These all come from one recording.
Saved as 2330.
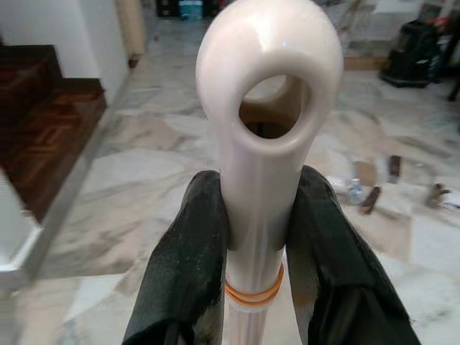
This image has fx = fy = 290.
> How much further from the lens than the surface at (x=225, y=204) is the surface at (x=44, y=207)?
35.4 inches
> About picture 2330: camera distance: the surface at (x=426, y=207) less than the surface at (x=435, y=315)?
nope
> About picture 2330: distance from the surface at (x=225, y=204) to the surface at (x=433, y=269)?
45.3 inches
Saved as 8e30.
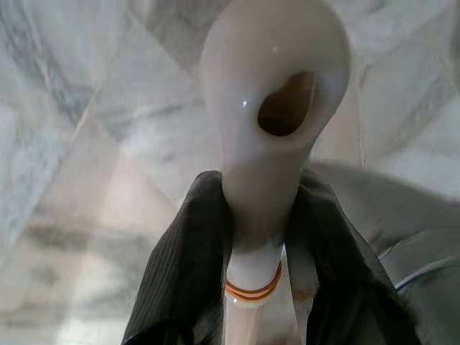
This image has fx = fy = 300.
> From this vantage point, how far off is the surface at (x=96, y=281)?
24.5 inches
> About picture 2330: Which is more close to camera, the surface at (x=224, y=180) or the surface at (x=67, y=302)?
the surface at (x=224, y=180)
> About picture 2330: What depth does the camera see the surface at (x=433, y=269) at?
38.0 inches
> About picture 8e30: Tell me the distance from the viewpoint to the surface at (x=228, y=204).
3.1 inches
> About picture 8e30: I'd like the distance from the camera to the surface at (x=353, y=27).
25.5 inches
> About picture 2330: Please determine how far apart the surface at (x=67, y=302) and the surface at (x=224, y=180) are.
39.9 inches
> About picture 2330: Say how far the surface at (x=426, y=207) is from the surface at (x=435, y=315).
18.7 inches
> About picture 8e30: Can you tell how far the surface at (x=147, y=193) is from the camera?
24.3 inches
